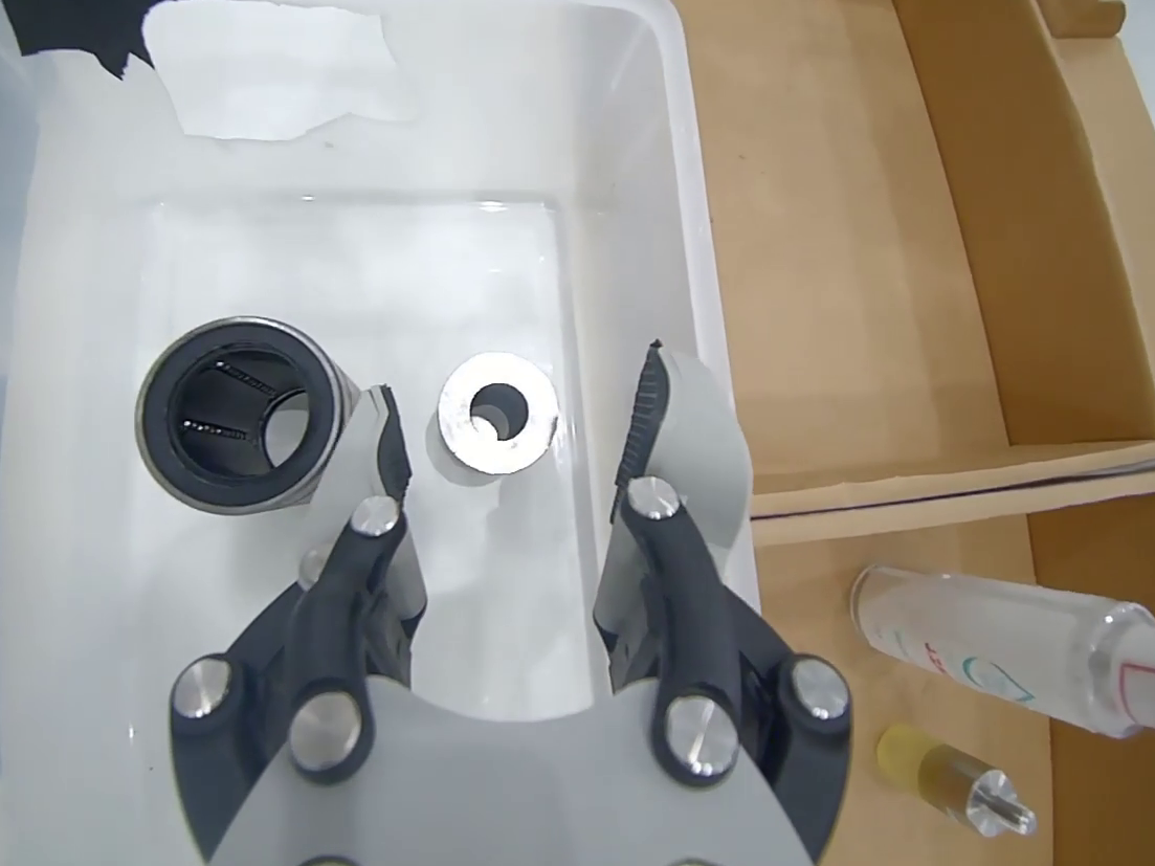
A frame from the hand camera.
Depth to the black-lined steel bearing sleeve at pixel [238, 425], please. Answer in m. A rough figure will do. approximately 0.16 m
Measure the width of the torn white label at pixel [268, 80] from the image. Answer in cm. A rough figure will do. approximately 7 cm
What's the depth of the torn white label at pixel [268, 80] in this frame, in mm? approximately 149 mm
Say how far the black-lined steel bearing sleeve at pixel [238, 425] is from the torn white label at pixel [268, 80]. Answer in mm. approximately 109 mm
